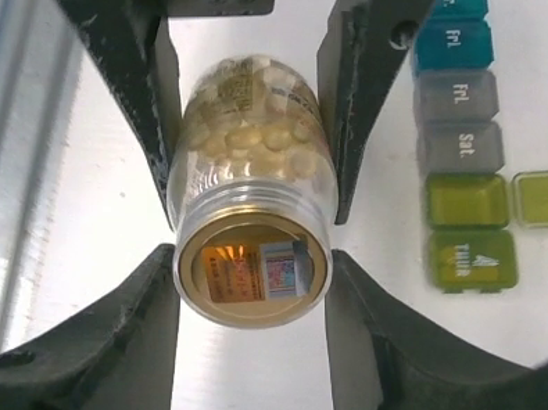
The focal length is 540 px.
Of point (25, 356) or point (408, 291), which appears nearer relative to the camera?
point (25, 356)

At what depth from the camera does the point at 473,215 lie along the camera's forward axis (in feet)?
0.877

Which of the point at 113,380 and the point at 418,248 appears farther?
the point at 418,248

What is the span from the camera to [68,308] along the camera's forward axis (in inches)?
11.48

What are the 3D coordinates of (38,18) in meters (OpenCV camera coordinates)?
(-0.151, -0.120, 0.339)

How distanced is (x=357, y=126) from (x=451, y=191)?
0.125 metres

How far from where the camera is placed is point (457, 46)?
28.7 centimetres

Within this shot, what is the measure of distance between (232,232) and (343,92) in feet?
0.190

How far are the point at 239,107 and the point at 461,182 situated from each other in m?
0.155

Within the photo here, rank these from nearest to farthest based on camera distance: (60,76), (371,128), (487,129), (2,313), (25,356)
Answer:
(25,356), (371,128), (487,129), (2,313), (60,76)

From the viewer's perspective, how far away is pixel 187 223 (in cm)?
13.3

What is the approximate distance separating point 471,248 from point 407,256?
36mm

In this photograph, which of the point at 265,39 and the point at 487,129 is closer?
the point at 487,129

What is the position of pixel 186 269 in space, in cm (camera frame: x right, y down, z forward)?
(-2.2, 1.6, 13.3)

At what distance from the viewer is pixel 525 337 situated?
274 millimetres

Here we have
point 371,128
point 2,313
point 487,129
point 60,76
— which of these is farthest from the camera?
point 60,76

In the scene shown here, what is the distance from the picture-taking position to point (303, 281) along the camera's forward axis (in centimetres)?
13.6

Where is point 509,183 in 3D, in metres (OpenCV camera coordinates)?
(0.126, -0.012, 0.290)

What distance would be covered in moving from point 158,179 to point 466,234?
0.521 feet

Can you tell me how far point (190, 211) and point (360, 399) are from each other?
2.44 inches

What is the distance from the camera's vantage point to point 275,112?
0.515ft

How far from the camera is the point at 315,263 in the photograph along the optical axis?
0.134 meters

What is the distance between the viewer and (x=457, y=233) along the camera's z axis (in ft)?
0.866
